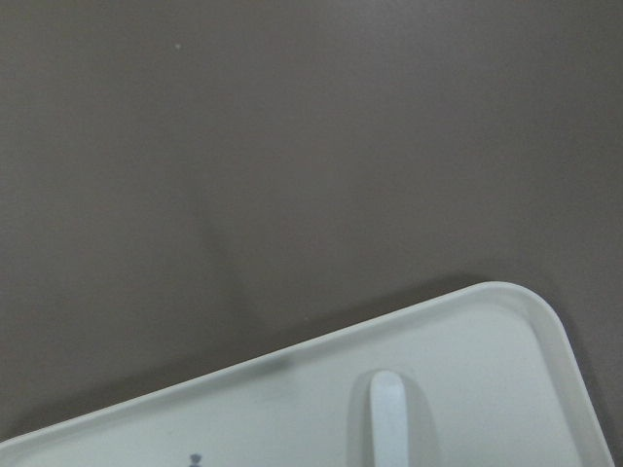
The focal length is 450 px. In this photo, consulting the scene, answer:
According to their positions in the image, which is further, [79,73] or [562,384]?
[79,73]

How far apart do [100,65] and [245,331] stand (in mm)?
163

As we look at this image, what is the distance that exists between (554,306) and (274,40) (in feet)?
0.67

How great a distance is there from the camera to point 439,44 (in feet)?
0.80

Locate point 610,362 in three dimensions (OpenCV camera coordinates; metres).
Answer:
(0.152, 0.064, 0.228)

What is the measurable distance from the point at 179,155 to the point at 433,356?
167 mm

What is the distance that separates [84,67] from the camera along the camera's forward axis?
0.803ft

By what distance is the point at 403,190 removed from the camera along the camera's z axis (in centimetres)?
23.7

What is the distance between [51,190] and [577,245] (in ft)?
0.91

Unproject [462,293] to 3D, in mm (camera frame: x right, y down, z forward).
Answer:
(75, 29, 223)

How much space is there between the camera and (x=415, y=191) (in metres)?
0.24

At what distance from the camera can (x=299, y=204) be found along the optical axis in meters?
0.24

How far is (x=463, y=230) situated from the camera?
23.5 cm

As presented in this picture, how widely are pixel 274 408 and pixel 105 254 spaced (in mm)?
117

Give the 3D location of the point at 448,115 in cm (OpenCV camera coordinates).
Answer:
(7.3, -6.4, 24.1)

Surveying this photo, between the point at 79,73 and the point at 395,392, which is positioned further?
the point at 79,73

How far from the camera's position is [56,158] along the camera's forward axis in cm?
24.0

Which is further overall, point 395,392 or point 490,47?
point 490,47

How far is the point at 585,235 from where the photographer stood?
234mm

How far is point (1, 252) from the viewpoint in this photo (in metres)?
0.23

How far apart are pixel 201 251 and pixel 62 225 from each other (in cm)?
7.4
